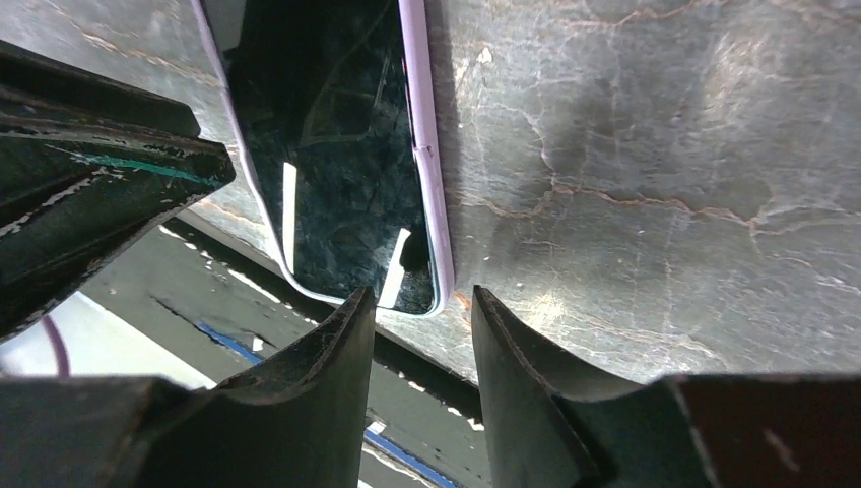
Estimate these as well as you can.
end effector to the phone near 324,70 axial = 1.6 inches
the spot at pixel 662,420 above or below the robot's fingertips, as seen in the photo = below
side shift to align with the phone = 1.1 inches to the left
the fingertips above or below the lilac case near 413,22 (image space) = below
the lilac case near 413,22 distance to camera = 4.5 inches
